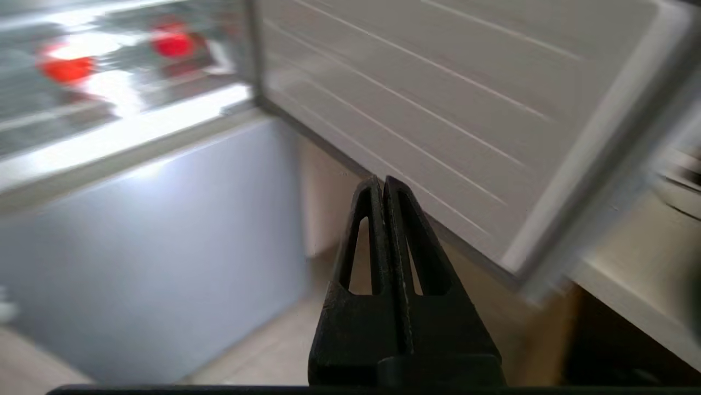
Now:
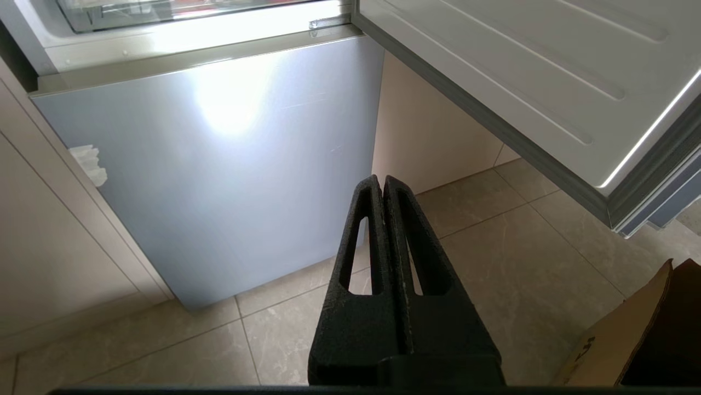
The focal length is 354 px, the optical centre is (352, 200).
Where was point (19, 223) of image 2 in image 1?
out of view
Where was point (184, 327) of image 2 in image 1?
out of view
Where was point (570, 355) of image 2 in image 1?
[523, 366]
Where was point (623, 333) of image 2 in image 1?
[562, 346]
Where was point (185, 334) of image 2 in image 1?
out of view
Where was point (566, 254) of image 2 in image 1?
hidden
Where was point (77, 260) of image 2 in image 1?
out of view
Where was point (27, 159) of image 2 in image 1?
out of view
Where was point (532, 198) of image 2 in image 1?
hidden
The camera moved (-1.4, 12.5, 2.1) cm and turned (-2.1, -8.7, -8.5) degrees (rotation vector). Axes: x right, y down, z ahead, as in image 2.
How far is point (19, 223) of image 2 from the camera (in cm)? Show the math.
In image 1: out of view, so can't triangulate
Depth by eye ≈ 72.0 cm
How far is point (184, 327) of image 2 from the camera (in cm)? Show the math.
In image 1: out of view, so can't triangulate
Depth by eye ≈ 107.2 cm
